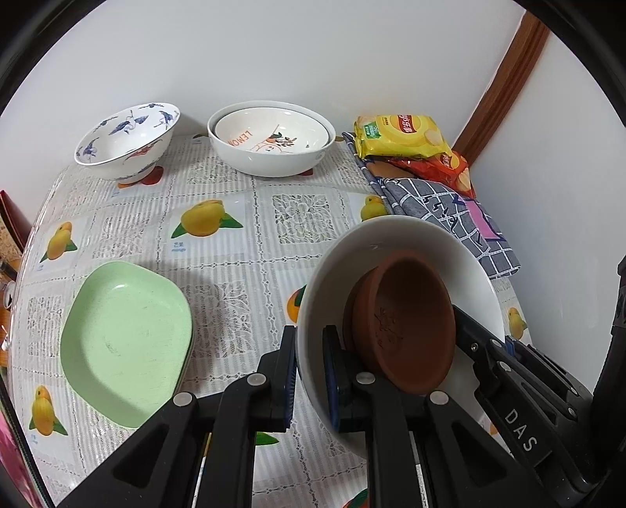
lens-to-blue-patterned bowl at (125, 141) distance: 0.286 meters.
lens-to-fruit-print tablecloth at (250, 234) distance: 0.286 meters.
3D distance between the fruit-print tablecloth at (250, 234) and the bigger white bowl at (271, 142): 0.200 meters.
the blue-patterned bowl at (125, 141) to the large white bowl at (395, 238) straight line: 0.461 meters.
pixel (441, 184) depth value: 0.392 meters.
